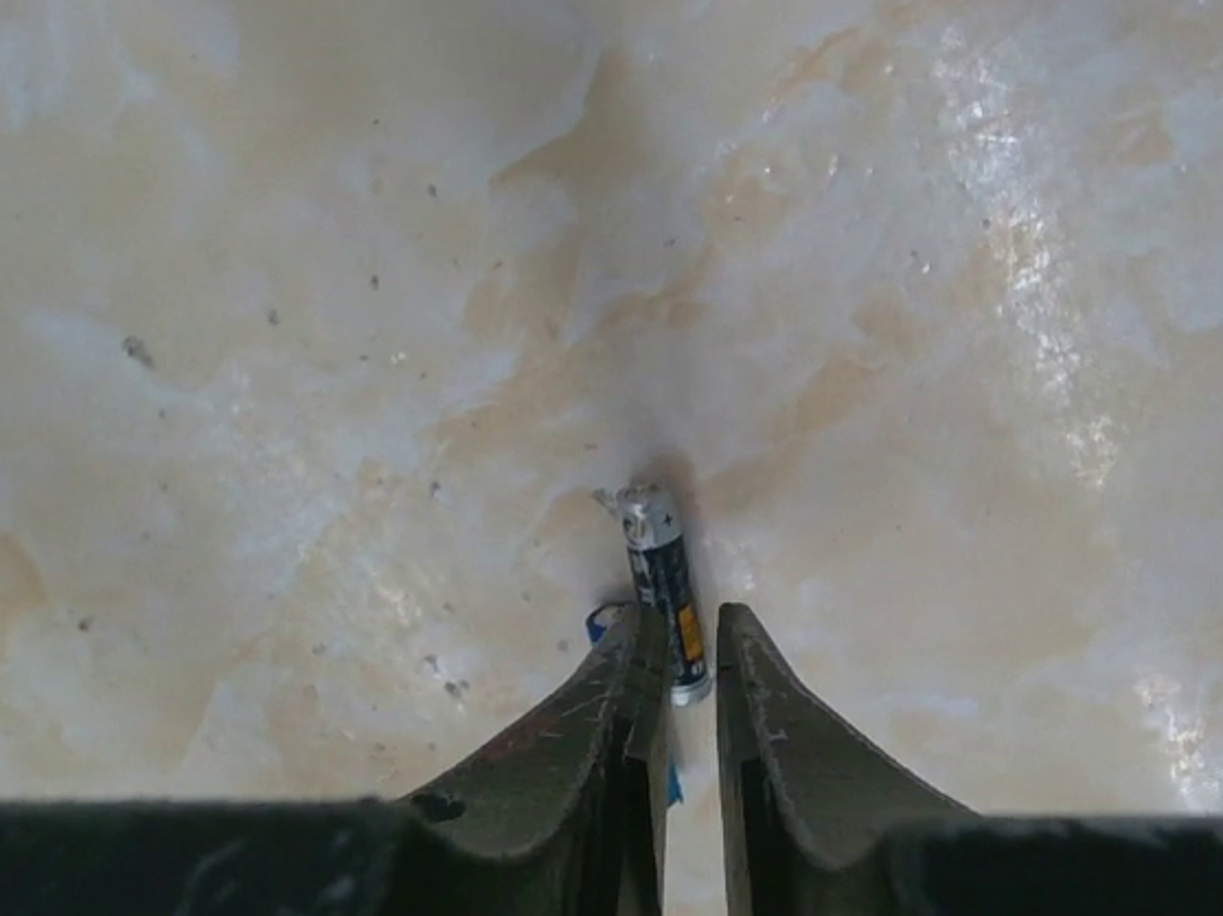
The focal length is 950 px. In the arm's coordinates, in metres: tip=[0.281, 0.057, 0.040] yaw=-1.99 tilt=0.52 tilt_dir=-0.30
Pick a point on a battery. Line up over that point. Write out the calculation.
Battery: pixel (645, 507)
Going straight down, the gripper lands at: (699, 553)
Gap right in the image: about -0.009 m
Gap up in the image: about 0.011 m
Image right, in the arm's axes = (cos(yaw), sin(yaw)) = (cos(-1.99), sin(-1.99)) = (-0.407, -0.913)
Image up, in the arm's axes = (-sin(yaw), cos(yaw)) = (0.913, -0.407)
Move = gap right * image right + gap up * image up = -0.009 * (-0.407, -0.913) + 0.011 * (0.913, -0.407) = (0.014, 0.004) m
Target = tip + move = (0.281, 0.057) + (0.014, 0.004) = (0.295, 0.061) m
Length of the move = sqrt(0.014^2 + 0.004^2) = 0.015 m
Lined up to begin with (within 0.02 m)? 0.015 < 0.02, so yes
